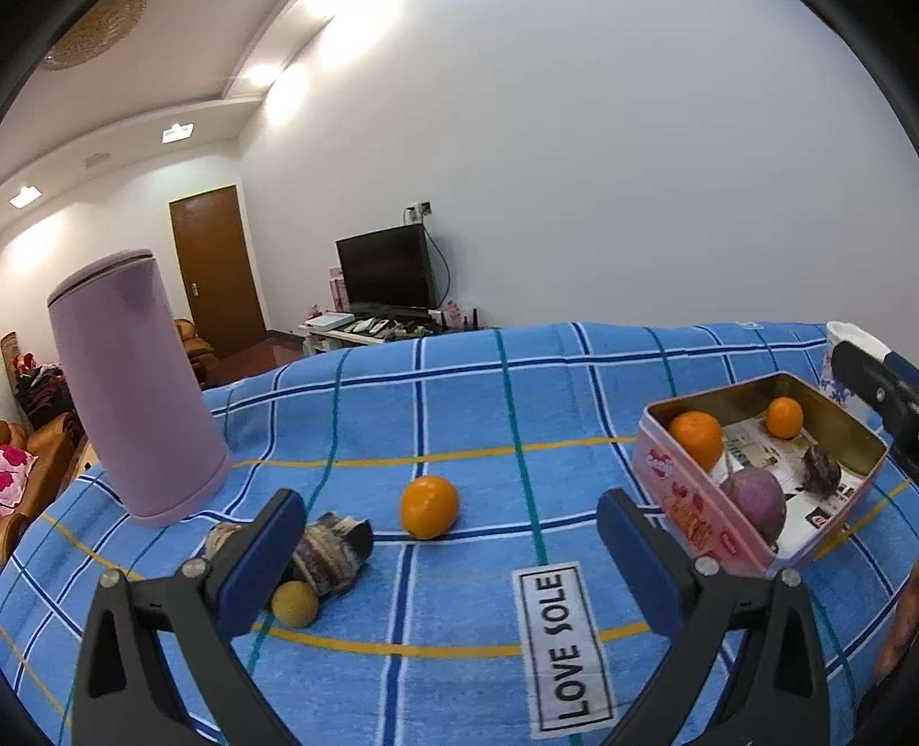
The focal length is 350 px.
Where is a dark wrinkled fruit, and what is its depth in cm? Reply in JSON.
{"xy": [331, 548], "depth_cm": 16.6}
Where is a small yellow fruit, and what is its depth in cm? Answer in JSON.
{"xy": [294, 603], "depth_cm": 14.5}
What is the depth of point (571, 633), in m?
0.13
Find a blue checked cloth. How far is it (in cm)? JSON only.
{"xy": [460, 414], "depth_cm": 29.4}
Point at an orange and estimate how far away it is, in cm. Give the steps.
Pixel: (429, 506)
Opposite edges: (399, 507), (460, 507)
Size in the image = 460 - 399 = 61 px
True size ≈ 3.7 cm
Distance from the camera = focal length * true size / size in the image = 350 * 3.7 / 61 = 21.2 cm
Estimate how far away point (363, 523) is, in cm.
18.5
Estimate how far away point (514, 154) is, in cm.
118.1
